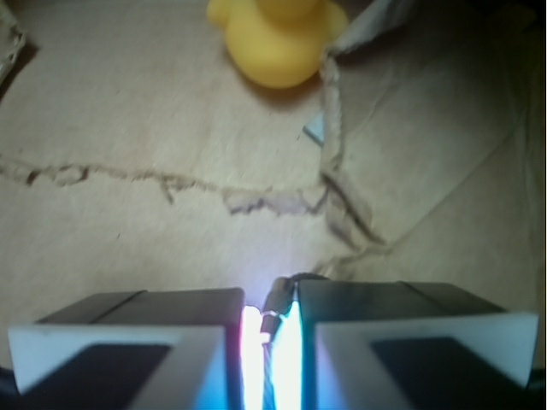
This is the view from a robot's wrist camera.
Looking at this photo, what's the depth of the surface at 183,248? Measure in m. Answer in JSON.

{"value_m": 0.07}

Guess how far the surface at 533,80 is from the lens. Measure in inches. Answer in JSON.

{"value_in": 3}

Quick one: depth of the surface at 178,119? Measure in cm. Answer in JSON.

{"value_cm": 8}

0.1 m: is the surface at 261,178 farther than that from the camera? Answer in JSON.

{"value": false}

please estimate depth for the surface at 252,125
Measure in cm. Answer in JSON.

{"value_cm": 8}

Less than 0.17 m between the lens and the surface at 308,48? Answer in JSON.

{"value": true}

